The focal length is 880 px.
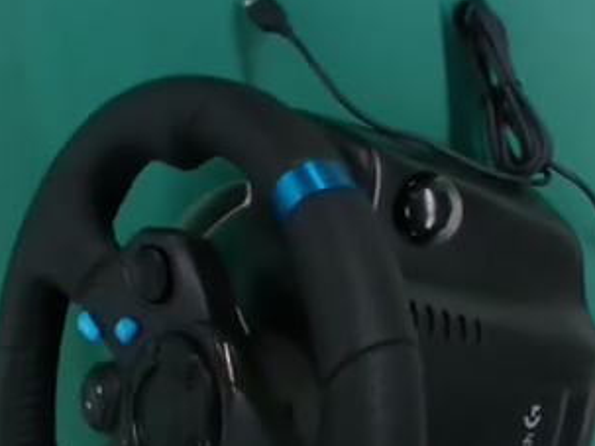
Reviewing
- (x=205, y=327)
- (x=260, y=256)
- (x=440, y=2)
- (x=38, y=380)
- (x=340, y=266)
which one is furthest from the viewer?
(x=440, y=2)

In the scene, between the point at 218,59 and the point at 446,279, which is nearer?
the point at 446,279

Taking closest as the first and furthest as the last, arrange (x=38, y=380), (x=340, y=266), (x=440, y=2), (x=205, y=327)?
1. (x=340, y=266)
2. (x=205, y=327)
3. (x=38, y=380)
4. (x=440, y=2)

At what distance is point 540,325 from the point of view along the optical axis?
1.373 ft

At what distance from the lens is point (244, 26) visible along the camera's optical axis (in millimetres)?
505

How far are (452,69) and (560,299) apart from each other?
5.80 inches

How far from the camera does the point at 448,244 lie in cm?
39.0

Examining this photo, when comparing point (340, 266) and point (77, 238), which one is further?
point (77, 238)

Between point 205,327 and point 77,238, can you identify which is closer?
point 205,327

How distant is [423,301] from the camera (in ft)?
1.214

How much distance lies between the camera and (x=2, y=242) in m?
0.525

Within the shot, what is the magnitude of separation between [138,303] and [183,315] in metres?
0.031

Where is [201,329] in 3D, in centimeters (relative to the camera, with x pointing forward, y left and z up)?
(31.8, 3.5, -3.8)

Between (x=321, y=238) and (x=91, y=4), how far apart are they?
290mm

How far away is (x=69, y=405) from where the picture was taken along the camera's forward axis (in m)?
0.482

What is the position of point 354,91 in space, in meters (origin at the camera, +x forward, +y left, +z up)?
(0.506, -0.032, 0.074)

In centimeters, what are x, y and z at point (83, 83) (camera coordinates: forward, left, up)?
(51.3, 12.1, 7.9)

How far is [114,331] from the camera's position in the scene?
36.4cm

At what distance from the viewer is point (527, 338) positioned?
16.13 inches

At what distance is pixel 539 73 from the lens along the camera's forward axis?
50.2cm

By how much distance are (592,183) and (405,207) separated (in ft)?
0.590

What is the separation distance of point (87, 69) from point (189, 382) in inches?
10.62

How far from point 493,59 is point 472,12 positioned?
29 millimetres
